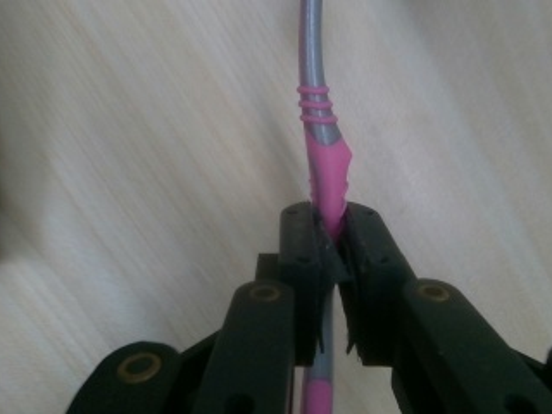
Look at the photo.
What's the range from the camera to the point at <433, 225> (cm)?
14.3 cm

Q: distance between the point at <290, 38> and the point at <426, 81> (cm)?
5.3 cm

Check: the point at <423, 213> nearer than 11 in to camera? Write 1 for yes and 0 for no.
1

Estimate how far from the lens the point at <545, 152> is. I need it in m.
0.142 m

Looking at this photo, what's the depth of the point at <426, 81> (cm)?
13.7 cm

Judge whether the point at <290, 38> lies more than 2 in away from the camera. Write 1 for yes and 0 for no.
1

